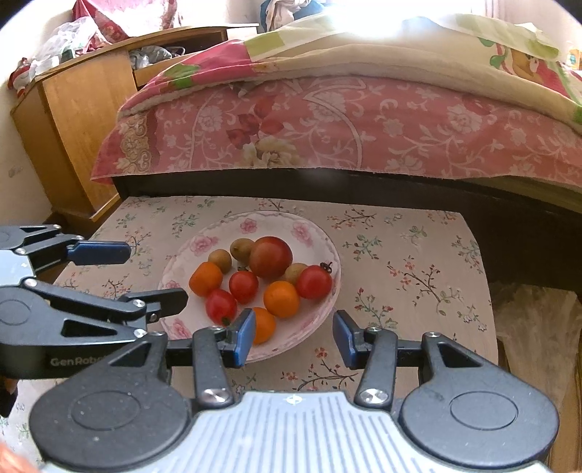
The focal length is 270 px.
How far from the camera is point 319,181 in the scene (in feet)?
1.109

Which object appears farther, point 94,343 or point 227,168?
point 227,168

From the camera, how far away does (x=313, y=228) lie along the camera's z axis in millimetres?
283

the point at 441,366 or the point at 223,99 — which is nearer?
the point at 441,366

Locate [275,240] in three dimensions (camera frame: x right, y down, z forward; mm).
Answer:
(-17, -12, 260)

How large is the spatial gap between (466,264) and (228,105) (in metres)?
0.354

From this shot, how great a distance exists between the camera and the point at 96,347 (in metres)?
0.085

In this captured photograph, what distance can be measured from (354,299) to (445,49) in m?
0.319

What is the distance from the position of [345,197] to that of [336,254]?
0.120 meters

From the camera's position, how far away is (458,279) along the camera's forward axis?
24.4cm

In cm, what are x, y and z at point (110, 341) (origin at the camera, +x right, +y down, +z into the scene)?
(-7.7, 3.7, 9.0)

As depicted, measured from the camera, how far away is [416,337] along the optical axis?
213 mm

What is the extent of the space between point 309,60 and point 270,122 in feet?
0.307

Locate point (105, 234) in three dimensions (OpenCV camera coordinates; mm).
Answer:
(-321, -32, 382)

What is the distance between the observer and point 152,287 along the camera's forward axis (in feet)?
0.967

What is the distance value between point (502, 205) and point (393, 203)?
0.502 ft

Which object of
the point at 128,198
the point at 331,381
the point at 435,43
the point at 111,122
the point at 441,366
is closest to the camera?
the point at 441,366

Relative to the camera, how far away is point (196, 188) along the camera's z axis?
405 mm

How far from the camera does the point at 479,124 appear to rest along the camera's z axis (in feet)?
0.748

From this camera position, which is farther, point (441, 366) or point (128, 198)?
point (128, 198)

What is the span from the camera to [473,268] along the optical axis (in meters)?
0.249

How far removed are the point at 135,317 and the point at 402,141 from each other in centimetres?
30.1

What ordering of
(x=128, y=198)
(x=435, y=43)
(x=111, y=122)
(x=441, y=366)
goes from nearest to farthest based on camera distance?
(x=441, y=366) → (x=435, y=43) → (x=128, y=198) → (x=111, y=122)
